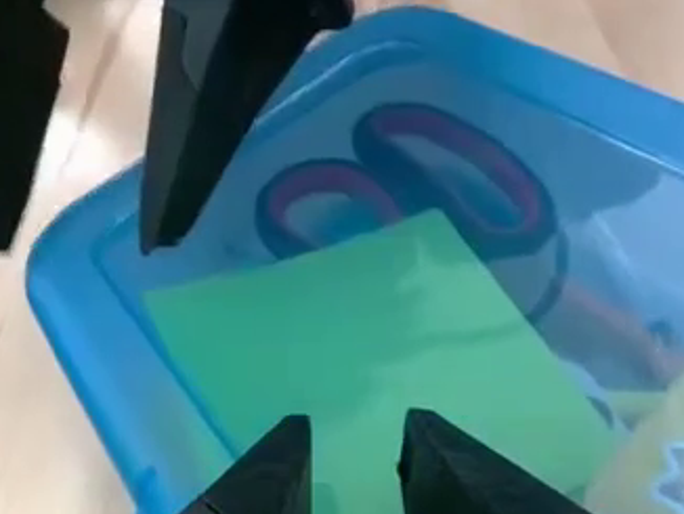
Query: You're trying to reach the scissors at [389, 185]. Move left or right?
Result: right
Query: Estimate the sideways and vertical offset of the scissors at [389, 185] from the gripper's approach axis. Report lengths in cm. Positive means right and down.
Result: [1.4, -2.7]
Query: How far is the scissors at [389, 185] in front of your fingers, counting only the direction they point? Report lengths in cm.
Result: 8.5
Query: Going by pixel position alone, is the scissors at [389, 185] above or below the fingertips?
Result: above
